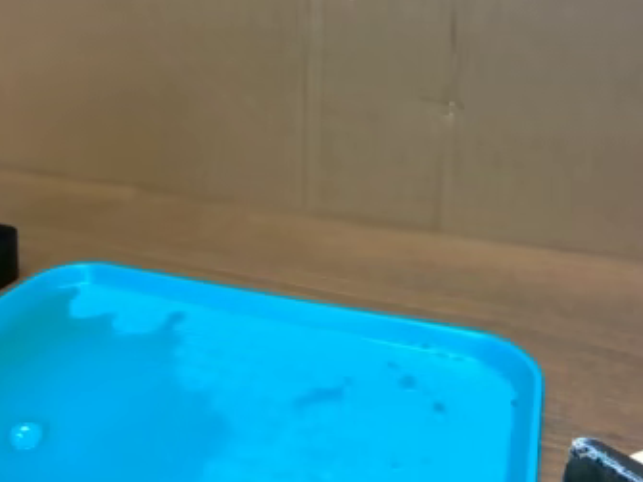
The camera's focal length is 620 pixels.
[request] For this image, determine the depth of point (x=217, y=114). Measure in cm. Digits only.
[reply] 71.3
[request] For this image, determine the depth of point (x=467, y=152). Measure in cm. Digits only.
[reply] 62.1
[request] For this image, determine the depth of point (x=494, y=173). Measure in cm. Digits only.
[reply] 61.9
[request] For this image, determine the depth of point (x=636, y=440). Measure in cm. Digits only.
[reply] 37.5
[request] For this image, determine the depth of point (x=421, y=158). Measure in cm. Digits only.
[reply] 64.0
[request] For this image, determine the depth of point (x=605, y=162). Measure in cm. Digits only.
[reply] 57.8
